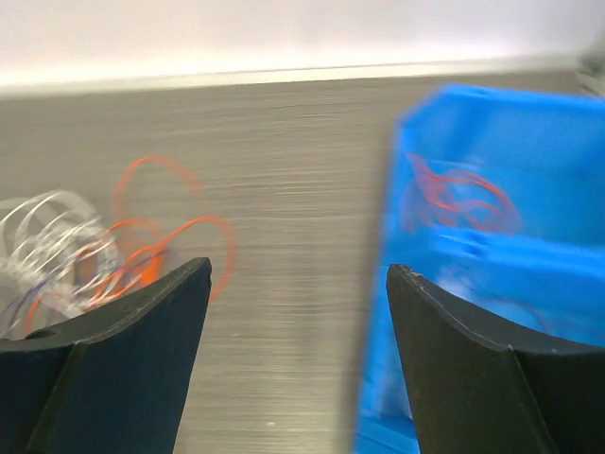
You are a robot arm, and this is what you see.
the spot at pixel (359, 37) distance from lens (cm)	47.4
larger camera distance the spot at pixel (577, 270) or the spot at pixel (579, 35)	spot at pixel (579, 35)
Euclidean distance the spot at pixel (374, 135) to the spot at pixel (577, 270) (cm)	26.1
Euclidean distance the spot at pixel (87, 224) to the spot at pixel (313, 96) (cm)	32.3
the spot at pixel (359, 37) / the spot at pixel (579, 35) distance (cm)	27.7
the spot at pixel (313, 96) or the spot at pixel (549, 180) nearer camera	spot at pixel (549, 180)
